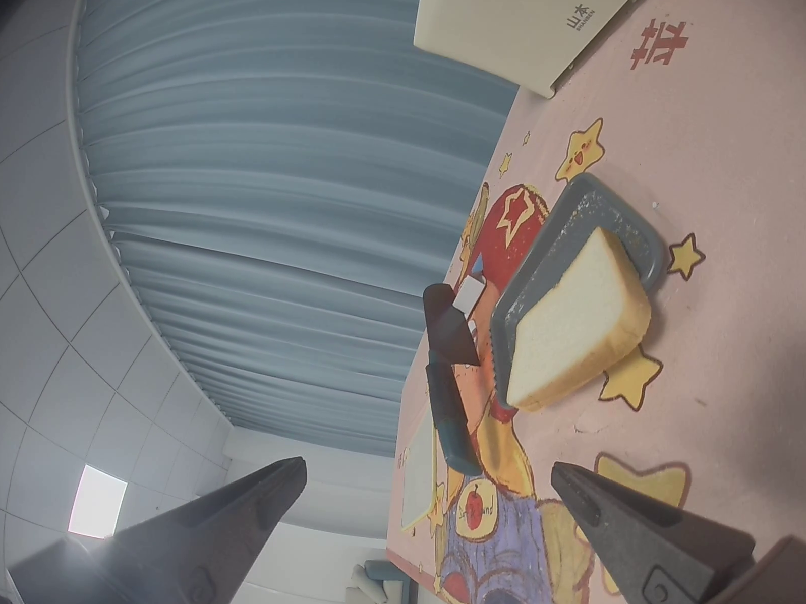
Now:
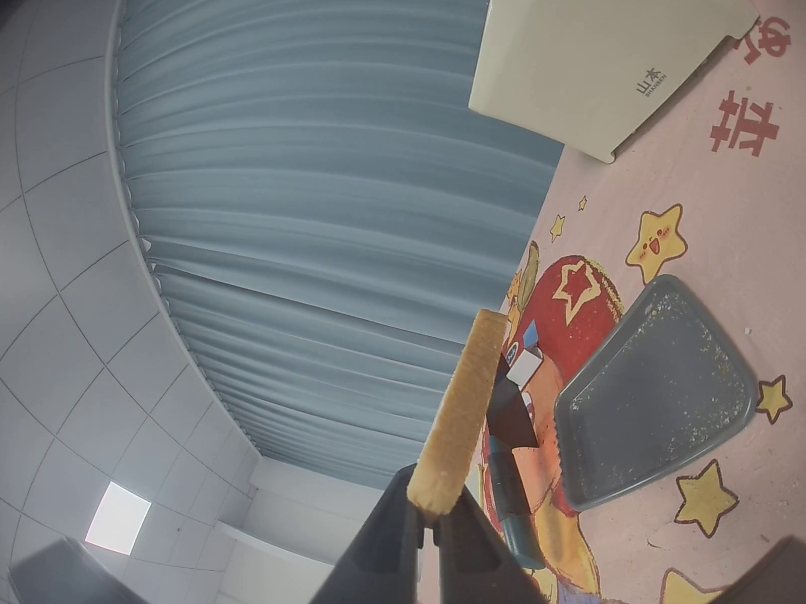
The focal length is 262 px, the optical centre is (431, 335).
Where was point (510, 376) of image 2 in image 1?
[456, 304]
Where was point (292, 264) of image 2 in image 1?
[254, 221]
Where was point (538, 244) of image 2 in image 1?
[489, 184]
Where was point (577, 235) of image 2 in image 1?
[520, 167]
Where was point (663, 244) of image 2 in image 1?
[585, 155]
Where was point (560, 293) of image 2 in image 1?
[502, 221]
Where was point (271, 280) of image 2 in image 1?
[232, 239]
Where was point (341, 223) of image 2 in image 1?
[302, 176]
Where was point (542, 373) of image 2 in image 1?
[485, 298]
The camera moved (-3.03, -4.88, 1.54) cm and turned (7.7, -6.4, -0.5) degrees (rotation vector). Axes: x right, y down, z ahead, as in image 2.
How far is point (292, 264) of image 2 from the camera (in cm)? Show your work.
In image 1: (254, 221)
Lens distortion: too large to triangulate
Estimated depth ~ 109.4 cm
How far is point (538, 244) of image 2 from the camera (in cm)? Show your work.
In image 1: (489, 184)
Lens distortion: too large to triangulate
Estimated depth ~ 39.7 cm
